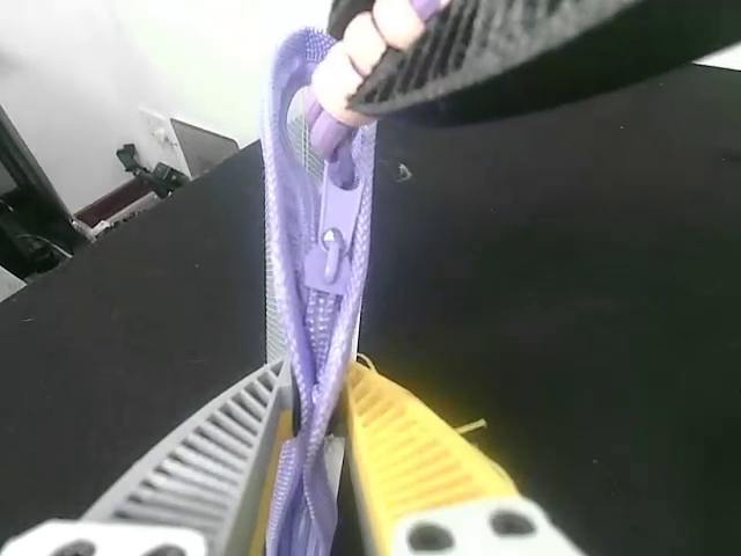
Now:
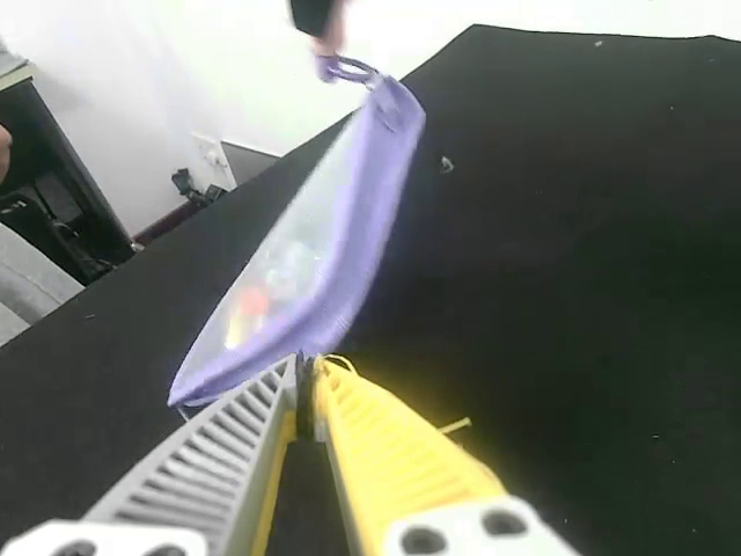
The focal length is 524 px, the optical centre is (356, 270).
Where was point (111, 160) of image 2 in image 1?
[51, 132]
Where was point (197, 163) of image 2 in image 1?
[144, 139]
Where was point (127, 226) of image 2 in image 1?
[68, 203]
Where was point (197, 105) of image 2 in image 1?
[146, 80]
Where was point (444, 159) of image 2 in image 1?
[401, 166]
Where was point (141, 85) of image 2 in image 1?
[86, 54]
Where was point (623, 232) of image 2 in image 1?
[571, 255]
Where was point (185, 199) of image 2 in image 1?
[131, 176]
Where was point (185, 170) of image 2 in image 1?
[131, 146]
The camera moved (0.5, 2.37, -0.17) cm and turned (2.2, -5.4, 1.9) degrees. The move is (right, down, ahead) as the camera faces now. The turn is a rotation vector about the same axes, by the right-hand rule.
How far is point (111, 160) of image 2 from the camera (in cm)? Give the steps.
In image 1: (51, 132)
Lens distortion: small
Corrected for the turn = (51, 132) rotated by (-2.2, 5.4, -1.9) degrees = (112, 168)
Parallax in y = 168 - 160 = 8 px, too small to triangulate
Depth by eye ≈ 149.0 cm
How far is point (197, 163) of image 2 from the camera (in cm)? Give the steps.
In image 1: (144, 139)
Lens distortion: small
Corrected for the turn = (144, 139) rotated by (-2.2, 5.4, -1.9) degrees = (197, 170)
Parallax in y = 170 - 163 = 7 px, too small to triangulate
Depth by eye ≈ 162.0 cm
